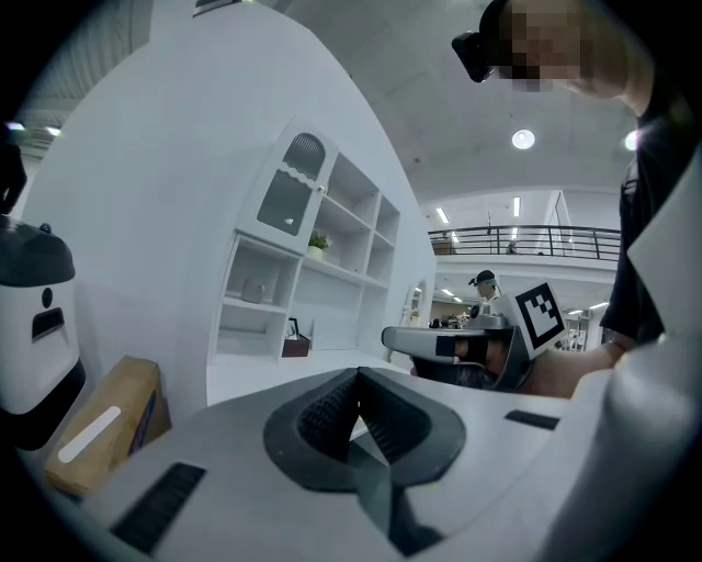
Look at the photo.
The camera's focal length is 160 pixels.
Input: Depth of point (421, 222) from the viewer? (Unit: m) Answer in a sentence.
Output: Point (421, 222) sits about 2.17 m away.
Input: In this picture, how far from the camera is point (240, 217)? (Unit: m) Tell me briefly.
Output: Maybe 0.50 m.
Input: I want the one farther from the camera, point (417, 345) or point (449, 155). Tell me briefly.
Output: Point (449, 155).
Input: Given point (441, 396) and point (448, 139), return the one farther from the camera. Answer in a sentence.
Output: Point (448, 139) is further away.
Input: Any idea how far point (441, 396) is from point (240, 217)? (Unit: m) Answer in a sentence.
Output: It comes to 0.69 m.
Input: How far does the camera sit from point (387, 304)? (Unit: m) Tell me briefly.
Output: Looks like 1.23 m.
